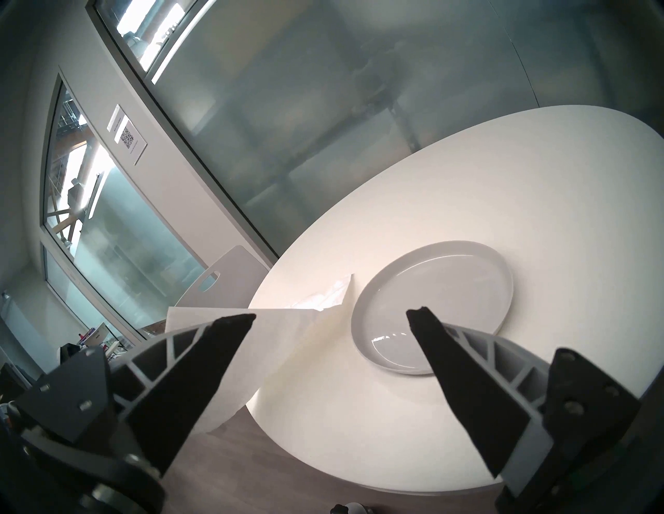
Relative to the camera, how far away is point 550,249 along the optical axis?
0.232 meters

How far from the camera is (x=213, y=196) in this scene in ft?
4.092

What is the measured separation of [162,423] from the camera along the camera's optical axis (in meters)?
0.060

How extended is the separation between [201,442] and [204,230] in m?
1.332

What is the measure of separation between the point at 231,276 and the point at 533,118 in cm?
120.9

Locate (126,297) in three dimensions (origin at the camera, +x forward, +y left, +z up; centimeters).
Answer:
(277.2, 247.0, -56.8)

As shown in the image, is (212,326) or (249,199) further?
(249,199)

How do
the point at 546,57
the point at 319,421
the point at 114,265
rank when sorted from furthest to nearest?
the point at 114,265 → the point at 546,57 → the point at 319,421

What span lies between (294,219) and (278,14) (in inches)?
34.11

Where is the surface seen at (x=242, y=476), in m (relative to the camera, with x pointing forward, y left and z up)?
(1.027, 0.414, -1.089)

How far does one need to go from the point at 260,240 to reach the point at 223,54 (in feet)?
2.922

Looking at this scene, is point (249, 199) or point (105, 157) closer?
point (249, 199)

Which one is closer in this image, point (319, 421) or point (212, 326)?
point (212, 326)

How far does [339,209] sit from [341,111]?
0.416 m

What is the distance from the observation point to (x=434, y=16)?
2.133 ft

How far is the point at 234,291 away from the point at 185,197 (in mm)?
612

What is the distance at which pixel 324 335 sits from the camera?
1.144 ft

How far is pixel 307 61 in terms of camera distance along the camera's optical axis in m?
0.858

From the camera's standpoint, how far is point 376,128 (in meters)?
0.934

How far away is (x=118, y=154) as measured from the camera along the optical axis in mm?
1272

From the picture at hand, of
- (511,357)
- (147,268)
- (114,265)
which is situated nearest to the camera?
(511,357)

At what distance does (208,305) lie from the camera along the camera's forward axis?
3.329ft

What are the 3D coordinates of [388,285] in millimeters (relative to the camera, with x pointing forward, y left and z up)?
(348, -84, -48)
